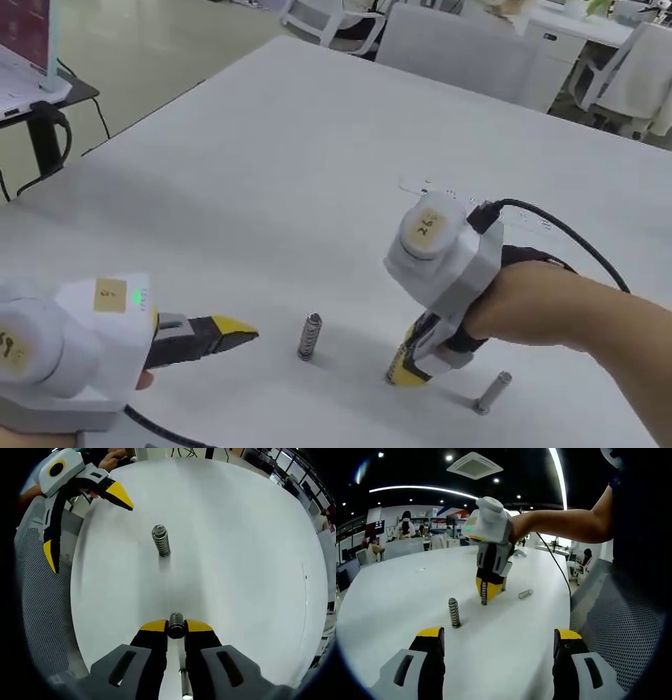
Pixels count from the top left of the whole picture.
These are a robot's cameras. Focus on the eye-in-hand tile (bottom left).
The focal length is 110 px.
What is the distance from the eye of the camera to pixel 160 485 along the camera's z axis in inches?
7.56

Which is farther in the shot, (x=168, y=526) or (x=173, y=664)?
(x=168, y=526)

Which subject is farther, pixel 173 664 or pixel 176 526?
pixel 176 526

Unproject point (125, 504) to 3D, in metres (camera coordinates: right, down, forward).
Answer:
(-0.059, -0.084, 0.112)

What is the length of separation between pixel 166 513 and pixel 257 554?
172mm

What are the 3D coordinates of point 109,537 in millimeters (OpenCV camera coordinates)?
(-108, -59, 164)

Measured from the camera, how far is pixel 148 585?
0.473ft

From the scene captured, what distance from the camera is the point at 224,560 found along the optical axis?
0.148 m

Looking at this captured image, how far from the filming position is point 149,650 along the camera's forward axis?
0.179ft

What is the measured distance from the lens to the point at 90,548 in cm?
16.3

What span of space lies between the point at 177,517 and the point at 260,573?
16.6 cm

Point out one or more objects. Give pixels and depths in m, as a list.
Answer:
- held spring (177, 624): 0.102 m

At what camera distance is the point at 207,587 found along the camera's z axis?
0.462ft

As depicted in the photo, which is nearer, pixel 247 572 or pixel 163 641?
pixel 163 641

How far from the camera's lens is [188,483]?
0.628 feet

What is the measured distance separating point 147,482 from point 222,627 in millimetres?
326

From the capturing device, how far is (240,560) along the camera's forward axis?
14.8 cm

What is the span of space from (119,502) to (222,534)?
0.159m
